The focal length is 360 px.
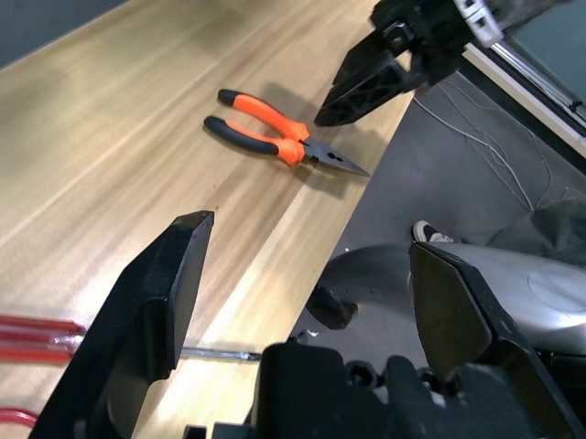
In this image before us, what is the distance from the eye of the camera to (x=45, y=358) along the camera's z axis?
204 millimetres

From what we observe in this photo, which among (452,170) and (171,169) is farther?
(452,170)

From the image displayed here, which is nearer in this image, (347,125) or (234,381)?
(234,381)

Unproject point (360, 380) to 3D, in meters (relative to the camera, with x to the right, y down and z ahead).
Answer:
(0.012, 0.028, 0.064)

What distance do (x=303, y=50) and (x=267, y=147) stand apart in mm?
151

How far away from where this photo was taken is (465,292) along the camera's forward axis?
9.2 cm

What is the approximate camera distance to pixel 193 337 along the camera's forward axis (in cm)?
23.5

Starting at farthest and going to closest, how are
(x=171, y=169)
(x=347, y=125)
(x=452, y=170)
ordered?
1. (x=452, y=170)
2. (x=347, y=125)
3. (x=171, y=169)

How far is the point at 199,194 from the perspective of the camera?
0.931ft

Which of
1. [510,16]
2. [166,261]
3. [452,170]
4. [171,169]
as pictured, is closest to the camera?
[166,261]

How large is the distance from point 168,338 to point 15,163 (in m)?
0.253

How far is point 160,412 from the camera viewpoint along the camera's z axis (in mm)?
211

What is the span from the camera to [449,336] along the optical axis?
0.314 feet

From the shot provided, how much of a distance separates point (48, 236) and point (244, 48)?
0.256m

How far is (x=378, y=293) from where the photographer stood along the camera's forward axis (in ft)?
1.637

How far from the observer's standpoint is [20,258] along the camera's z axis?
231 mm

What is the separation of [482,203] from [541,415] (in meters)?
1.324

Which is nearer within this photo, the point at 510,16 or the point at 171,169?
the point at 510,16

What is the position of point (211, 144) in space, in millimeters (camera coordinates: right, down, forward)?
(-67, -66, 308)

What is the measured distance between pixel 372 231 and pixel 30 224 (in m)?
0.912

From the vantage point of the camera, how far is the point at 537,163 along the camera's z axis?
1.420 metres

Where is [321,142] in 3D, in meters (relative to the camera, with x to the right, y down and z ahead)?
(0.029, -0.075, 0.338)

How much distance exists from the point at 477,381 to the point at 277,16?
1.437 ft
